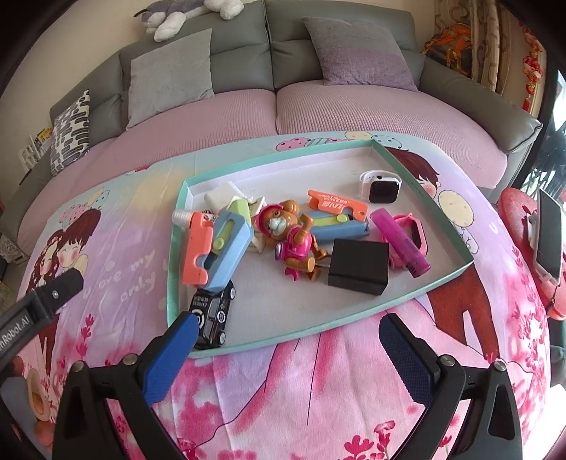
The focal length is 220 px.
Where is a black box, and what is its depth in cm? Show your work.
Position in the image: (357, 267)
Edge pixels: (355, 291), (365, 240)
Size in pixels = sqrt((365 - 355)^2 + (291 - 240)^2) = 52 px
Physical size: about 4.4 cm
Distance = focal length * physical size / size in pixels = 220 * 4.4 / 52 = 18.6 cm
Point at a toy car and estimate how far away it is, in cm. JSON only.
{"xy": [212, 315], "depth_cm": 16.6}
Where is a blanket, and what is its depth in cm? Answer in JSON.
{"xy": [283, 389], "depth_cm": 14.9}
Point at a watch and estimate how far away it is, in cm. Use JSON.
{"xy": [380, 186], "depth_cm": 22.3}
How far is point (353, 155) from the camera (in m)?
0.30
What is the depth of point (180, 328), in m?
0.09
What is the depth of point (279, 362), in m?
0.16
